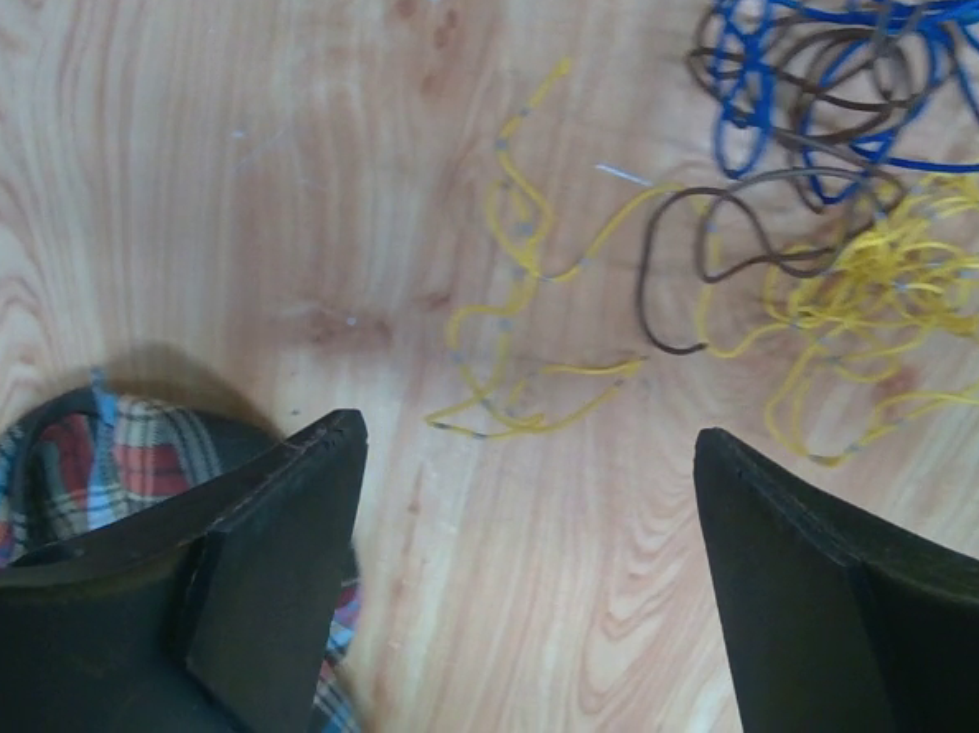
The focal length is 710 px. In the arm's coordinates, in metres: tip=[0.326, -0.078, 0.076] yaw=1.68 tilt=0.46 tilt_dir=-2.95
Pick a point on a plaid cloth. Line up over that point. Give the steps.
Plaid cloth: pixel (109, 462)
Spot straight below the gripper: (542, 317)
Error right in the image ≈ -0.122 m
Error up in the image ≈ -0.036 m
Image right, in the arm's axes = (cos(yaw), sin(yaw)) = (cos(1.68), sin(1.68)) = (-0.109, 0.994)
Image up, in the arm's axes = (-sin(yaw), cos(yaw)) = (-0.994, -0.109)
Move = error right · image right + error up · image up = -0.122 · (-0.109, 0.994) + (-0.036) · (-0.994, -0.109) = (0.049, -0.117) m
New position = tip + move = (0.326, -0.078) + (0.049, -0.117) = (0.375, -0.195) m
Distance to move = √(0.049² + (-0.117)²) = 0.127 m
Lined up to begin with (within 0.02 m)? 0.127 ≥ 0.02, so no
